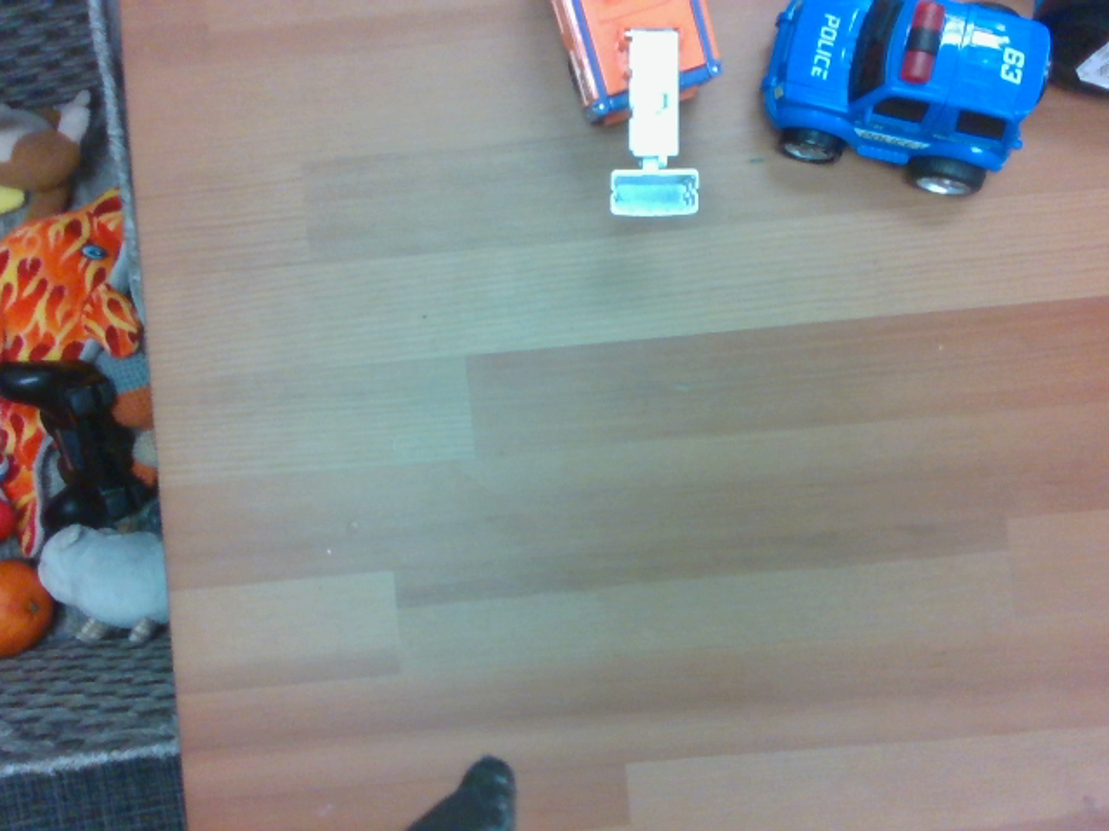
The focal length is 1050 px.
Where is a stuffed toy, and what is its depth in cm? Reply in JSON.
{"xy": [40, 142], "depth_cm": 89.8}
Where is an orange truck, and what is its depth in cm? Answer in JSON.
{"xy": [645, 56], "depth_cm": 38.9}
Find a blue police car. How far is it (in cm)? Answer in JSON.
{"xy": [926, 85], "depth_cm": 38.6}
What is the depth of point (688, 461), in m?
0.43
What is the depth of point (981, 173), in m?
0.41
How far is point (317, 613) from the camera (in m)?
0.44
